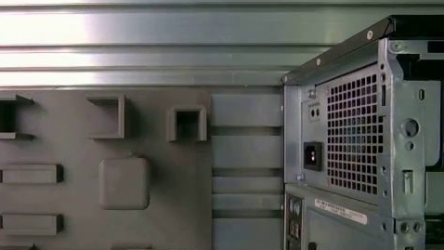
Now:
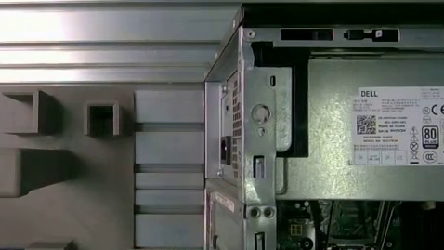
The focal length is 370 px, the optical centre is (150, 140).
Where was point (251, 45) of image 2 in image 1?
[396, 57]
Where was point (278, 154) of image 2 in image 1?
[426, 169]
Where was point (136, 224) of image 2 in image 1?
[213, 228]
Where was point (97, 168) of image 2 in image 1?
[175, 173]
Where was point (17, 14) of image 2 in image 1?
[89, 15]
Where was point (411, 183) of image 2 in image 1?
out of view
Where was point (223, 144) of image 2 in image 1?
[309, 149]
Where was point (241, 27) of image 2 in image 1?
[385, 39]
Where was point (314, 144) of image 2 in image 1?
out of view
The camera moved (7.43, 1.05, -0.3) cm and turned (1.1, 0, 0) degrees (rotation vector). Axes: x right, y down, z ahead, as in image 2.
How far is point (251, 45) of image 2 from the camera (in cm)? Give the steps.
In image 1: (396, 57)
Lens distortion: small
Corrected for the turn = (396, 57) rotated by (-1.1, 0, 0) degrees = (395, 64)
Disparity in x = 395 - 251 = 144 px
Pixels from centre = 395 - 150 = 245 px
Depth = (focal length * move right - pixels from centre * move ahead) / disparity = (370 * 7.43 - 245 * (-0.3)) / 144 = (2749.1 - (-73.5)) / 144 = 2822.6 / 144 = 19.6 cm
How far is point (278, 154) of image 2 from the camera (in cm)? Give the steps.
In image 1: (426, 169)
Lens distortion: too large to triangulate
Depth: about 18.7 cm
